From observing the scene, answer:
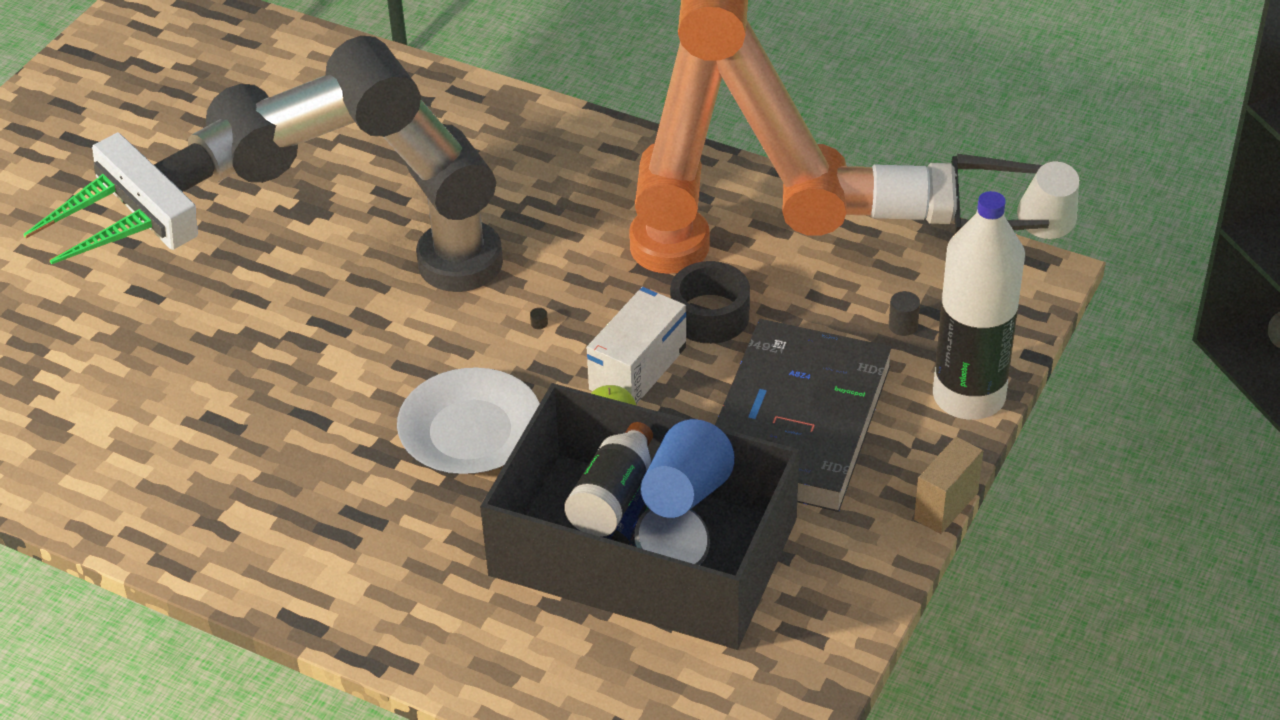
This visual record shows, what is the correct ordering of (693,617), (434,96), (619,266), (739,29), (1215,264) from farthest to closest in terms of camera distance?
(1215,264)
(434,96)
(619,266)
(739,29)
(693,617)

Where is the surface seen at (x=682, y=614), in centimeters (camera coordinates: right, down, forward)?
(4.6, 27.8, 243.7)

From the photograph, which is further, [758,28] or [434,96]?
[758,28]

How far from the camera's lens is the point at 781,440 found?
2613 mm

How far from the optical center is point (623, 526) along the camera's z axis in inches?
97.59

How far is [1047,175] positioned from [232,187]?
108.1 cm

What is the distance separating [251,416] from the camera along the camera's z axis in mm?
2709

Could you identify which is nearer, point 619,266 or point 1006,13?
point 619,266

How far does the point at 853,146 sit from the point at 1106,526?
0.979 metres

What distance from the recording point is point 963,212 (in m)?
3.982

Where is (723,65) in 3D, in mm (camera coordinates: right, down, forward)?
(99, -349, 2644)

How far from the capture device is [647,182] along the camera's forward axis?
2.783 m

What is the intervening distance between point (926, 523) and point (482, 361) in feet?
1.944

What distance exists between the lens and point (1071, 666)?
3279 mm

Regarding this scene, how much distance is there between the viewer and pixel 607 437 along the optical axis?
102.01 inches

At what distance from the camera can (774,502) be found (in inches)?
95.84

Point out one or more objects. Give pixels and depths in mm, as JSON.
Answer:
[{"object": "cup", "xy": [687, 467], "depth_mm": 2418}, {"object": "cap", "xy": [538, 318], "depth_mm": 2791}]

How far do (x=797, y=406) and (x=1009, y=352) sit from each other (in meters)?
0.257
